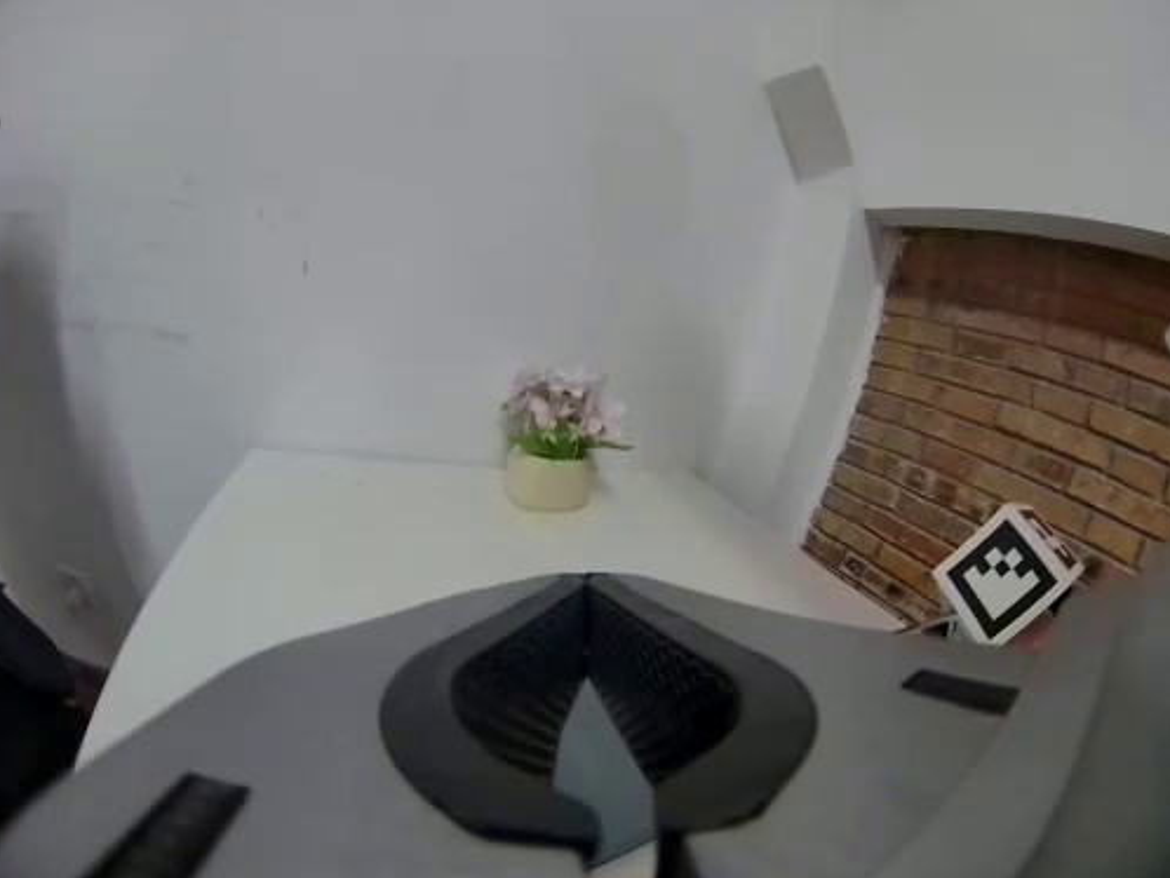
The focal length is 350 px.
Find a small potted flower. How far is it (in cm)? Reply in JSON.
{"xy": [560, 419], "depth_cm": 45.3}
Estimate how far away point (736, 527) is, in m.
0.560
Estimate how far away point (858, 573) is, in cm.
63.4
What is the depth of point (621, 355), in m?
0.622
